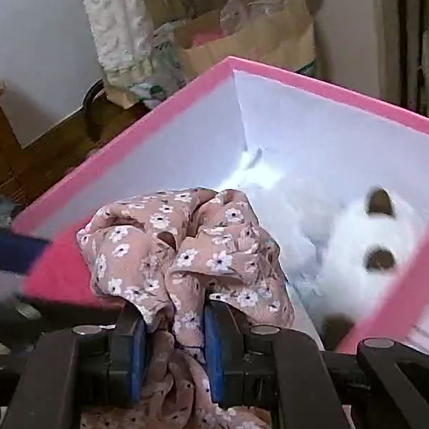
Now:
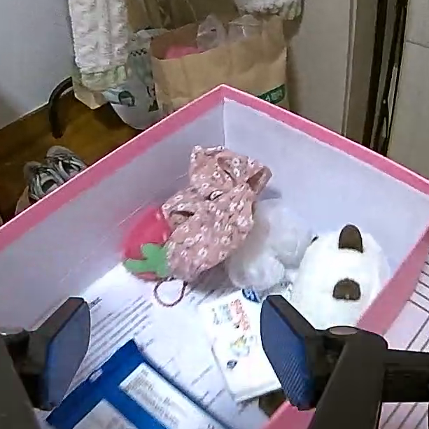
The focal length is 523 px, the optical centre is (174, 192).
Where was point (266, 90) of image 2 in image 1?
[297, 68]
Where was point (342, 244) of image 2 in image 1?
[370, 209]
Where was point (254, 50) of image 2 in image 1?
[279, 27]
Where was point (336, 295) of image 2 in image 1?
[369, 266]
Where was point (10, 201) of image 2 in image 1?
hidden
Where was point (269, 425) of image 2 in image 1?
hidden
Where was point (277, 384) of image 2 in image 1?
hidden
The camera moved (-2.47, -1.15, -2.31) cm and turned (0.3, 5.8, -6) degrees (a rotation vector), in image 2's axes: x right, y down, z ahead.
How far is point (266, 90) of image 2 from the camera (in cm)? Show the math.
In image 1: (297, 68)
Lens distortion: too large to triangulate
Depth ~ 116.3 cm
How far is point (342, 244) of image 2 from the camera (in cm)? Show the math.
In image 1: (370, 209)
Lens distortion: too large to triangulate
Depth ~ 32.2 cm
